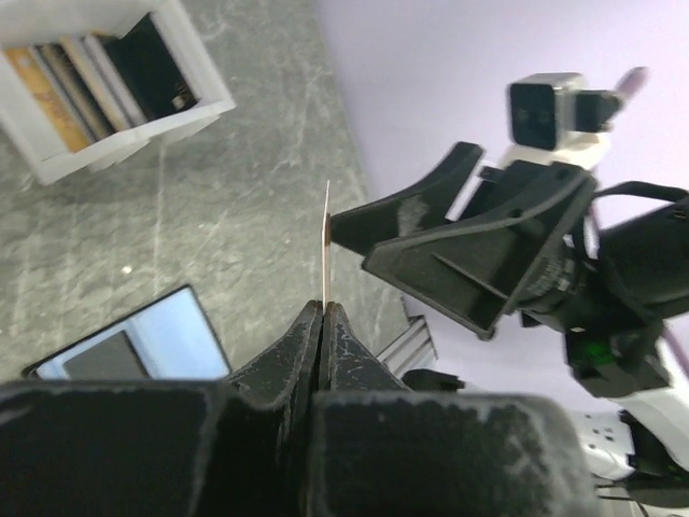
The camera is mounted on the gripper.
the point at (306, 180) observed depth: 0.624 m
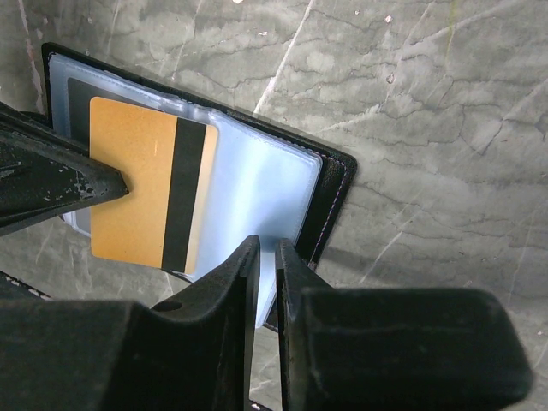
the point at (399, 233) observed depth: 0.135 m
